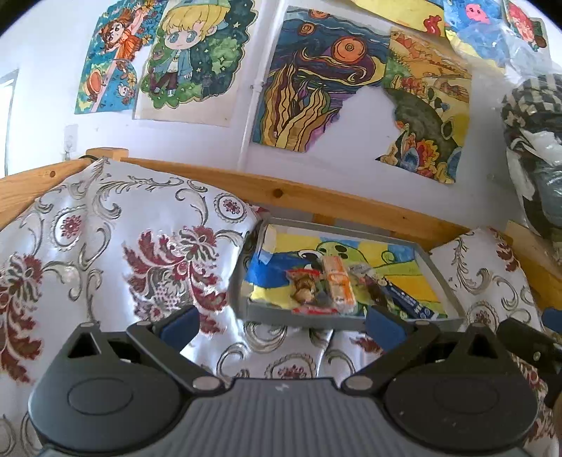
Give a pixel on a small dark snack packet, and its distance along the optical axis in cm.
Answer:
(369, 283), 41.8 cm

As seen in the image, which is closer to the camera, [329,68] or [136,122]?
[329,68]

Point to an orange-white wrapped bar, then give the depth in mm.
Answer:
[338,283], 381 mm

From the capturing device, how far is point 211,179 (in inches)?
20.21

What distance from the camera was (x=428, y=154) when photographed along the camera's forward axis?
0.549 metres

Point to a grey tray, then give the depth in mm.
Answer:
[443, 281], 426 mm

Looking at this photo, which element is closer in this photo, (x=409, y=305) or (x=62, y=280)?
(x=62, y=280)

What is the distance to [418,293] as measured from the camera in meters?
0.437

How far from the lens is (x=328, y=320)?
33.4 centimetres

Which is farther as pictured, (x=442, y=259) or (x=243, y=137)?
(x=243, y=137)

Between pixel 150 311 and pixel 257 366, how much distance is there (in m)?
0.147

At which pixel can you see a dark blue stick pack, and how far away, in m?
[404, 301], 0.393 m

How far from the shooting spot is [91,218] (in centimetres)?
28.5

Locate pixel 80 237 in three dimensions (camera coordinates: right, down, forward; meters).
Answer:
(-0.277, -0.010, 0.275)

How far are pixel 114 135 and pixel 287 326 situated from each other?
0.628 m

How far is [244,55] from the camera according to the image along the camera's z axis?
47.3 centimetres

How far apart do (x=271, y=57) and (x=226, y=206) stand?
36.2 centimetres

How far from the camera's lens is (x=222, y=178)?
51.4cm

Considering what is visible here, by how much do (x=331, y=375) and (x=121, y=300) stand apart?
0.260 meters

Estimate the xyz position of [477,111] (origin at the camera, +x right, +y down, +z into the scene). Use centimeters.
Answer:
(52.8, -36.0, 48.9)

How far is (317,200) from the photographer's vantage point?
53.2 centimetres
